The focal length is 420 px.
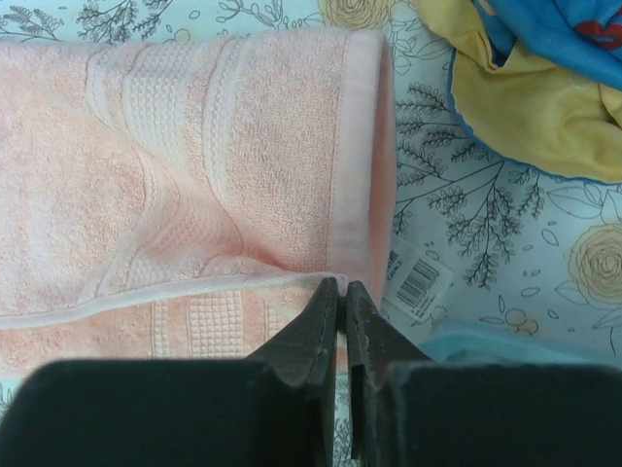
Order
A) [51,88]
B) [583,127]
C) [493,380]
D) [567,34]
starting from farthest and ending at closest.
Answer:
[51,88] → [583,127] → [567,34] → [493,380]

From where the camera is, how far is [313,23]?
0.731 feet

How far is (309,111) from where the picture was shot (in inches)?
6.76

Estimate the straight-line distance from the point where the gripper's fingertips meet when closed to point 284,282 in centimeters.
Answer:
2.9

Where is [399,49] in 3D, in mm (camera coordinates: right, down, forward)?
(45, -94, 212)

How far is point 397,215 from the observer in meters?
0.21

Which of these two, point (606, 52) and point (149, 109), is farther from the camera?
point (149, 109)

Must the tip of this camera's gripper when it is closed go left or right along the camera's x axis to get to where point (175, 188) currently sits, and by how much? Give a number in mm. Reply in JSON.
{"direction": "left", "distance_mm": 74}

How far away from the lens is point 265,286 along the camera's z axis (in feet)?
0.56

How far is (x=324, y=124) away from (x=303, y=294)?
68 mm

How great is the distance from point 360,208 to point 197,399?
13.6cm

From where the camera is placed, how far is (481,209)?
201 millimetres

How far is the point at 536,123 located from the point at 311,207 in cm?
11.5

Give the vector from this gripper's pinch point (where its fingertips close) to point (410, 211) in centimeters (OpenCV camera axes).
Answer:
(3.9, -3.0, 6.0)

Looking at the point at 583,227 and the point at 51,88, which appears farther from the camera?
the point at 51,88

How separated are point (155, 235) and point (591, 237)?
0.681ft

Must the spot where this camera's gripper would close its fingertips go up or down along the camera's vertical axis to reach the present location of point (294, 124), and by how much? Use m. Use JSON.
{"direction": "up", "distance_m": 0.064}

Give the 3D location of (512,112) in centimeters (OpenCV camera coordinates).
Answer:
(9.6, -5.8, 19.3)

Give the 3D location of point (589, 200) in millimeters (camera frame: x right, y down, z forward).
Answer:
(133, -16, 190)

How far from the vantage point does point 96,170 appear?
22.0 cm

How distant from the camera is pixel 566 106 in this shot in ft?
0.60

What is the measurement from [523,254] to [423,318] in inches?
2.28

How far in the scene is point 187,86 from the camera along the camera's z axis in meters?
0.19

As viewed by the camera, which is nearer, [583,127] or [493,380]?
[493,380]

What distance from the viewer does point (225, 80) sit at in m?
0.18

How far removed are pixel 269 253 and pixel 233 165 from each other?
40 mm

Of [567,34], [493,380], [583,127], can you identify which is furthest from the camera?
[583,127]
